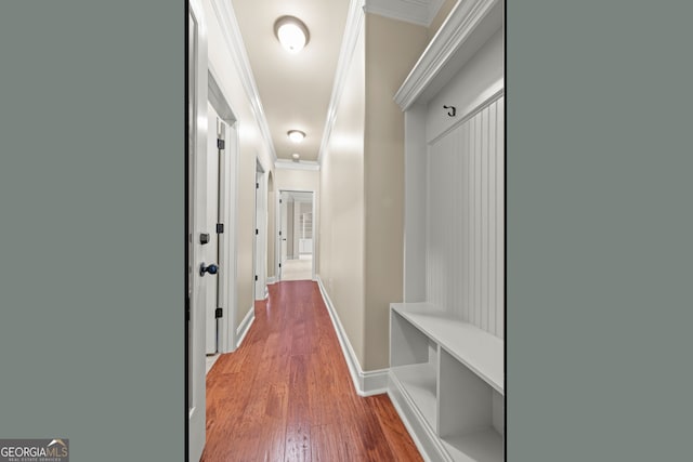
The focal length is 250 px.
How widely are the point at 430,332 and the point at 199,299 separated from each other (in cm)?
99

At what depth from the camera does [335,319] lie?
265cm

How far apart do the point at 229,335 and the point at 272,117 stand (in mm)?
2794

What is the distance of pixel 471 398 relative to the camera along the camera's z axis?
1.03 meters

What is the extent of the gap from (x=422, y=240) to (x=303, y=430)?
1.20 m

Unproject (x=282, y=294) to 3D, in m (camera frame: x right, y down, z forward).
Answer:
(-1.07, 1.06, 4.07)

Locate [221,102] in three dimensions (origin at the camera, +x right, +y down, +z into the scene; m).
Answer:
(-0.93, -0.96, 1.83)

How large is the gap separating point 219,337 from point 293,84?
2587mm

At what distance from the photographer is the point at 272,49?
84.0 inches

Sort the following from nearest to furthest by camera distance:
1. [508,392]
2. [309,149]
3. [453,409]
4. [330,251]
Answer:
[508,392], [453,409], [330,251], [309,149]

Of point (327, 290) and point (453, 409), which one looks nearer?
point (453, 409)

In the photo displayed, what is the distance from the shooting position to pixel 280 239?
5414 millimetres

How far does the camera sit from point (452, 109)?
49.3 inches

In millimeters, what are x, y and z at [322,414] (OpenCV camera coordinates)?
(-131, 989, 1319)

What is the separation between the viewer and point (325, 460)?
3.42 feet

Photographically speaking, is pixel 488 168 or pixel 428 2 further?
pixel 428 2

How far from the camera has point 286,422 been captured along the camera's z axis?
4.14ft

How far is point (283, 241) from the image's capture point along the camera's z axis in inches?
235

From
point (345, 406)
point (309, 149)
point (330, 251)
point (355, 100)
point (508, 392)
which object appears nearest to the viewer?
point (508, 392)

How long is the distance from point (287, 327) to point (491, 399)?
2039 mm

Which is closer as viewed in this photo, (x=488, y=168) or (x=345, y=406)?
(x=488, y=168)

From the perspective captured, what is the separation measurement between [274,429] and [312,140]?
3.89m

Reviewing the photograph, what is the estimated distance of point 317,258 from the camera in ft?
17.3
